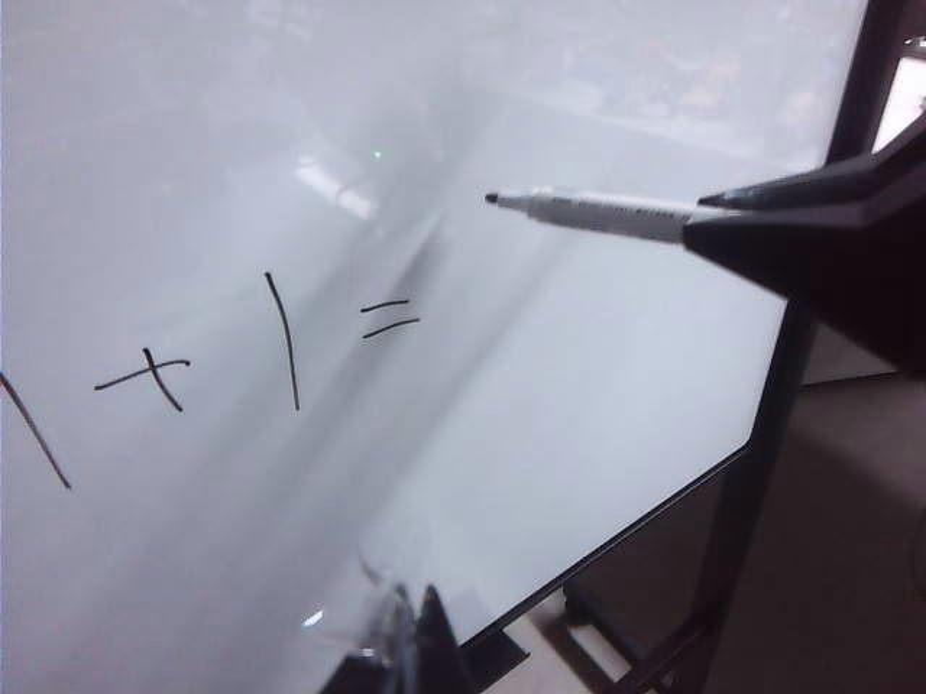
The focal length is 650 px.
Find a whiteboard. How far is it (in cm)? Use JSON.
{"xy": [197, 145], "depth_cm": 22.7}
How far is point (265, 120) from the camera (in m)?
0.24
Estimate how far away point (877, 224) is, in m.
0.19
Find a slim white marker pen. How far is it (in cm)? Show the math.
Position in the image: (657, 220)
Edge pixels: (609, 232), (613, 196)
Size in pixels = sqrt((613 - 609)**2 + (232 - 196)**2) = 36 px
True size ~ 1.4 cm
Depth = focal length * true size / size in pixels = 650 * 1.4 / 36 = 25.3 cm
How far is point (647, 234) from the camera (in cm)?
24.7
